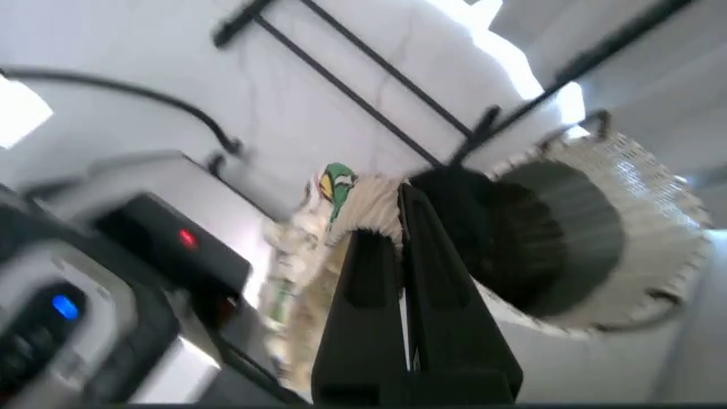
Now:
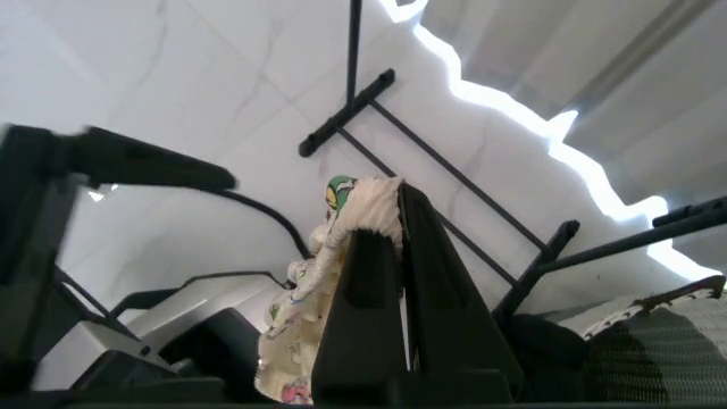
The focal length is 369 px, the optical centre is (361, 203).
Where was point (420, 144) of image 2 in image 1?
[345, 33]
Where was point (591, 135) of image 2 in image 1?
[511, 17]
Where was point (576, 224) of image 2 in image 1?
[497, 109]
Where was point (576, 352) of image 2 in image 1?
[482, 188]
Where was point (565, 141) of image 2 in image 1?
[490, 28]
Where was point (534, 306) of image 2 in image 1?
hidden
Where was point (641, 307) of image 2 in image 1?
[541, 148]
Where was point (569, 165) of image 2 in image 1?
[493, 52]
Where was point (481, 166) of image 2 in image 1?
[407, 55]
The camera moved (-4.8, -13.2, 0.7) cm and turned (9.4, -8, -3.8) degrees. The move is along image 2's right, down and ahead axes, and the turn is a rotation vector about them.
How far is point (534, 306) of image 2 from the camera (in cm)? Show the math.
In image 1: hidden, so can't triangulate
Depth ~ 98.3 cm
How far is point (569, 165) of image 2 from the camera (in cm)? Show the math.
In image 1: (493, 52)
Lens distortion: small
With the camera's turn undone = (493, 52) rotated by (-9.4, 8, 3.8) degrees = (554, 122)
Disparity in y = 122 - 165 = -43 px
Pixels from centre = 122 - 203 = -81 px
Depth = (focal length * move down - pixels from centre * move ahead) / disparity = (369 * (-13.2) - (-81) * 0.7) / (-43) = (-4870.8 - (-56.7)) / (-43) = -4814.1 / (-43) = 112.0 cm
